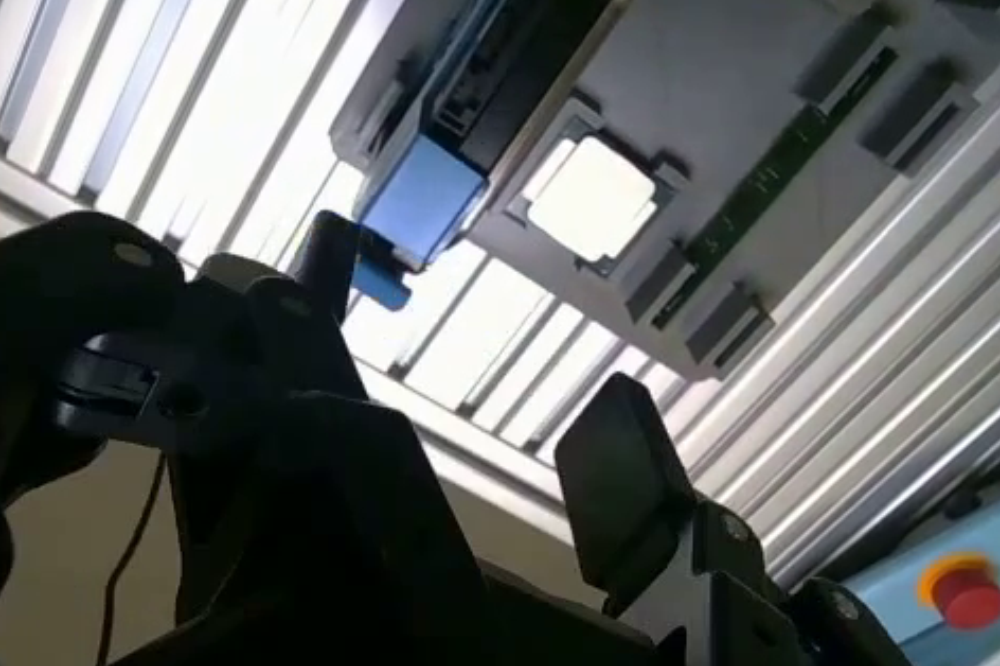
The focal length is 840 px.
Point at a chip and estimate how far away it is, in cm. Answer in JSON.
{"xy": [592, 196], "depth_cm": 33.7}
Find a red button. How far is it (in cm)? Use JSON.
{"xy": [973, 599], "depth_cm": 39.2}
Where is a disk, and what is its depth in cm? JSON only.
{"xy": [522, 7], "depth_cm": 18.4}
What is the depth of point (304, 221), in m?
0.37
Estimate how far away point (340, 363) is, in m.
0.11
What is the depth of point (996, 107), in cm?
34.0
